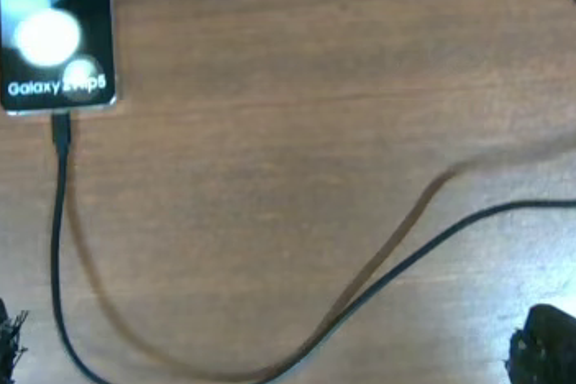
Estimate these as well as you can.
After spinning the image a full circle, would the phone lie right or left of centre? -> left
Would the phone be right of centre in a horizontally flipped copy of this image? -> yes
